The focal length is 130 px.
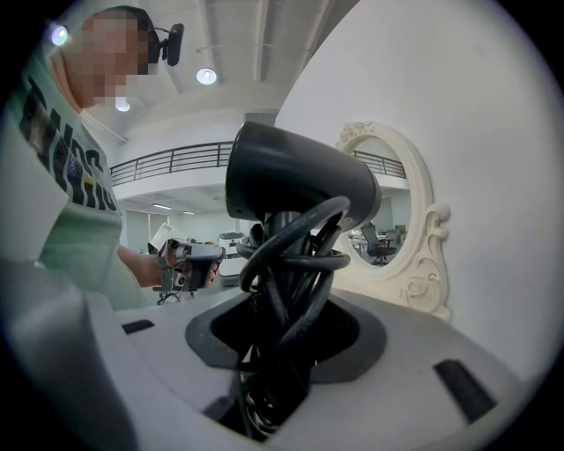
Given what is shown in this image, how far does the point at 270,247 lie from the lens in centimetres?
7.7

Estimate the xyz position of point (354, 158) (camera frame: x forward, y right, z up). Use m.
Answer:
(0.103, 0.062, 0.055)

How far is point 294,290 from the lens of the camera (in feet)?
0.277

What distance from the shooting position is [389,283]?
38.3 cm

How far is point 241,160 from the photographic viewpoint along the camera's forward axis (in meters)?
0.080

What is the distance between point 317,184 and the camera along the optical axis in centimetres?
9.4

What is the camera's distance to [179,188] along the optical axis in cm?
311.6

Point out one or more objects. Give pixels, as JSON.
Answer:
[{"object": "cord coils", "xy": [291, 264]}]

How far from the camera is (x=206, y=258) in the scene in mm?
249

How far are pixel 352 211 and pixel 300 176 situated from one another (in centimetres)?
5.3

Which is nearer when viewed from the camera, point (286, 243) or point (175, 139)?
point (286, 243)

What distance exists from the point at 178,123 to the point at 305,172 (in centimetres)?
553.7

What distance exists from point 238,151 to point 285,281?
9.3 cm

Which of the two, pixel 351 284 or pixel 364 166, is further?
pixel 351 284

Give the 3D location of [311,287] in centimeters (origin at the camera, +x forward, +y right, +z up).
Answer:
(8.5, 1.9, -4.6)

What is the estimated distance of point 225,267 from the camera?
2501 mm

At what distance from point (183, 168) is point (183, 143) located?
85.5 centimetres

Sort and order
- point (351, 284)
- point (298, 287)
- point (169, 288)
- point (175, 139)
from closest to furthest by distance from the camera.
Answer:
1. point (298, 287)
2. point (169, 288)
3. point (351, 284)
4. point (175, 139)
